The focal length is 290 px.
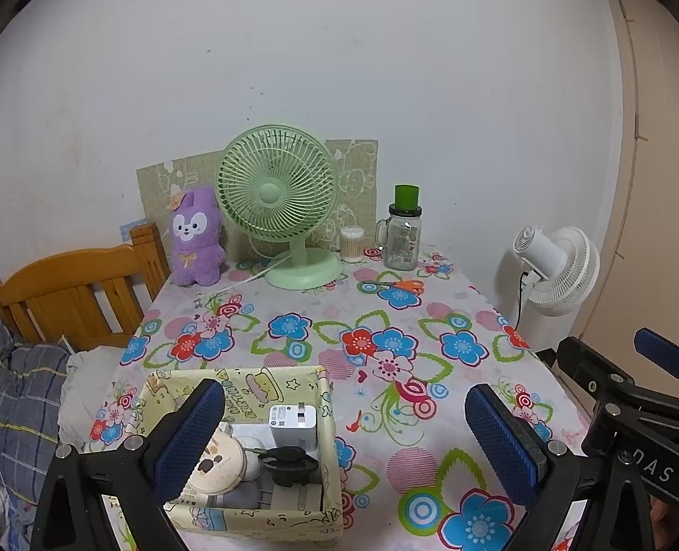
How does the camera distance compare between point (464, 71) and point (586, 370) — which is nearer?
point (586, 370)

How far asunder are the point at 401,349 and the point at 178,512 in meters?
0.364

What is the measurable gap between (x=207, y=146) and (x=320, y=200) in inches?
13.22

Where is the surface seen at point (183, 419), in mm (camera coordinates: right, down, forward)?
(-52, 46, 77)

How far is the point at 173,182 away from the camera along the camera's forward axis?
59.0 cm

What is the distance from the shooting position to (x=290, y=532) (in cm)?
14.5

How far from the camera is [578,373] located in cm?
9.5

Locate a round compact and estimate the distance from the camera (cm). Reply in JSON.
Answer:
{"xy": [215, 464], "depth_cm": 22.1}

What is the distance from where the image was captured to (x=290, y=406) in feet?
0.867

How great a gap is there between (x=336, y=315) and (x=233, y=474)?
1.069 feet

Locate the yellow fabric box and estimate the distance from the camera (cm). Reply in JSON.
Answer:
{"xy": [255, 518], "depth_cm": 13.7}

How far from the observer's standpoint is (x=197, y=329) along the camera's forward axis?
18.48 inches

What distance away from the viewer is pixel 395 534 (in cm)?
18.6

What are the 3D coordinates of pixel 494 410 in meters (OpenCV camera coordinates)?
(0.054, 0.046, 0.082)

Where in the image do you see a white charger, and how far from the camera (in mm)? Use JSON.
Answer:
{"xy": [292, 425], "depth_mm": 246}

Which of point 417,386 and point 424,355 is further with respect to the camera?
point 424,355

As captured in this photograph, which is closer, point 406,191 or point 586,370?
point 586,370

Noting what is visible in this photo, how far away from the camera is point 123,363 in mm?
383

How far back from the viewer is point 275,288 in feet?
1.923

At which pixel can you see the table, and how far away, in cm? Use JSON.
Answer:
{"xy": [434, 293], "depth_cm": 55.5}

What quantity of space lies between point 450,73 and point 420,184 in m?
0.319

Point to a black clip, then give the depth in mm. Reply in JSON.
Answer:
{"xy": [289, 460], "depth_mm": 231}
